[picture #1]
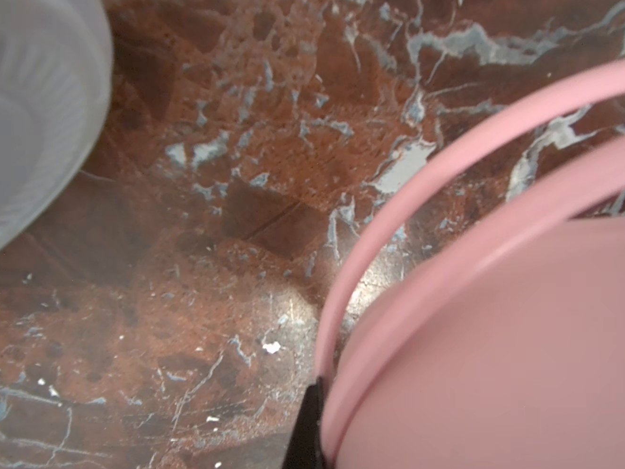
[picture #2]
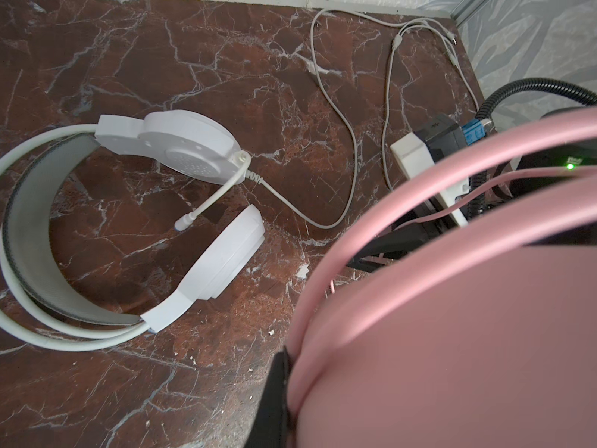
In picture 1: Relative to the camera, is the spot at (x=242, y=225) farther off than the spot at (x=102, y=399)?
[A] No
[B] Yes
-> A
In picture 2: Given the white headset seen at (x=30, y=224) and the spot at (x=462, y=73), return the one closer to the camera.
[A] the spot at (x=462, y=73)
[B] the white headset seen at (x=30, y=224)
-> B
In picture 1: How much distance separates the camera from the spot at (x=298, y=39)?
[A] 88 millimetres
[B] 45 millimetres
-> A
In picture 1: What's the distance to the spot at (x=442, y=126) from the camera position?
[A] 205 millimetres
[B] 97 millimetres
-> B
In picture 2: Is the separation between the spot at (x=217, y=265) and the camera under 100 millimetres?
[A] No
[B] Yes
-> A
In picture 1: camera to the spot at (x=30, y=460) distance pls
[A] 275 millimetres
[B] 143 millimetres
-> B
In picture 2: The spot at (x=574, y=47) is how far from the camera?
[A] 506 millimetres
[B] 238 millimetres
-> A
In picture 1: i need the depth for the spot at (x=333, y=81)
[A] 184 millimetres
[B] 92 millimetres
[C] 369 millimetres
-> B
